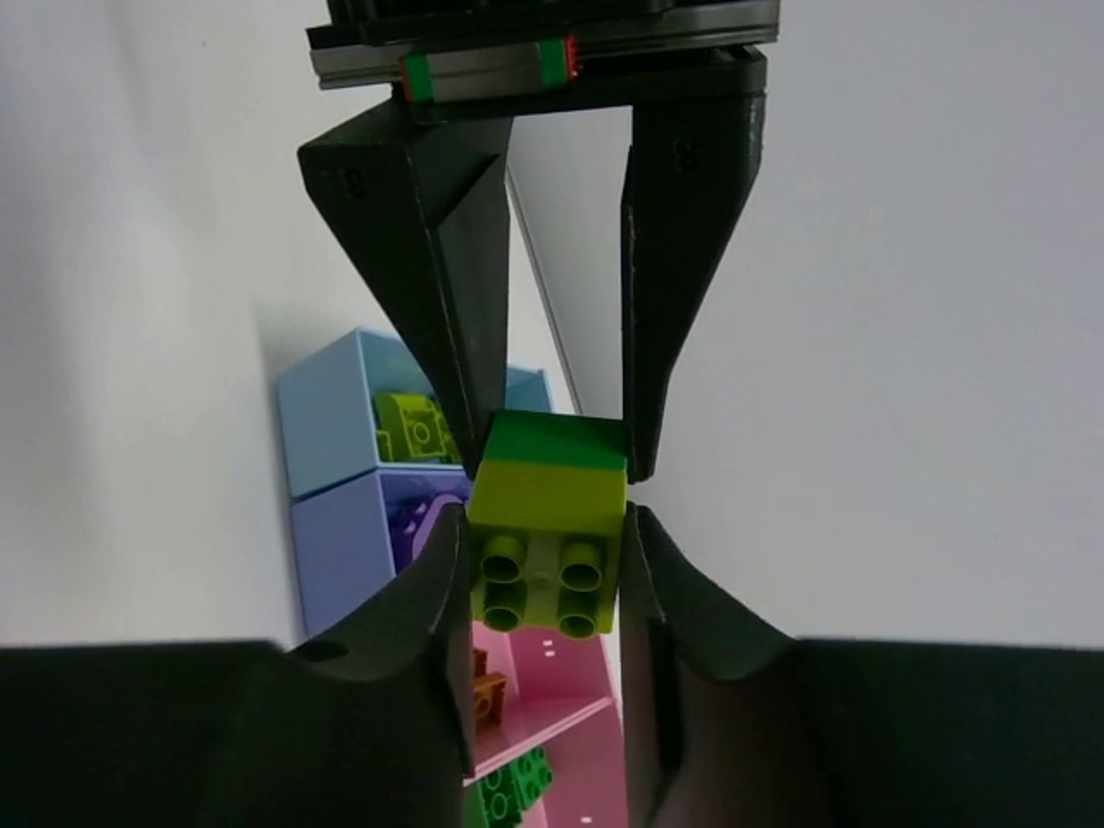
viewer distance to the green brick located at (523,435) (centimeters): 15.5
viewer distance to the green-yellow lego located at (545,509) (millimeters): 135
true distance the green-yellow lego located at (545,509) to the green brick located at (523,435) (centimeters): 2.5
